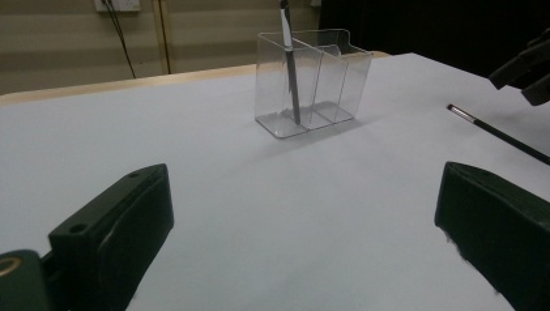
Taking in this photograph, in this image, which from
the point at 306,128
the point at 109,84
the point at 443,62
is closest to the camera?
the point at 306,128

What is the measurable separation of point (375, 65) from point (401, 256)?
18.37 inches

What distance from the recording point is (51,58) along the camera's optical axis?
1168mm

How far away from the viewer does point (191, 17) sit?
1.414m

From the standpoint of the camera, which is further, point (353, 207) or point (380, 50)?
point (380, 50)

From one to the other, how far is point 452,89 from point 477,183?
51.1 centimetres

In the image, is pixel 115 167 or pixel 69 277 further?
pixel 115 167

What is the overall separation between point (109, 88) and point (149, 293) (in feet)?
1.279

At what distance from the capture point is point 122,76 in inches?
53.24

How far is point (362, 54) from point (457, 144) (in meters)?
0.161

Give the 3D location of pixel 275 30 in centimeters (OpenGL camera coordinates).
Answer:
(0.1, 75.7, -171.5)

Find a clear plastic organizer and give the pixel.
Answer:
[340,72]

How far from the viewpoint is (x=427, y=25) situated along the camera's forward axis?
1.172 metres

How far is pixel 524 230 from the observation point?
0.204 ft

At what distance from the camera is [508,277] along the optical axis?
0.067 metres

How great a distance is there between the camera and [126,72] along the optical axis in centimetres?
135.3

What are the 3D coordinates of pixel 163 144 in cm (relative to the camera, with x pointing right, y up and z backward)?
(-11.6, 1.2, -29.7)

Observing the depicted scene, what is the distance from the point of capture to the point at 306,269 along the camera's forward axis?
0.625ft
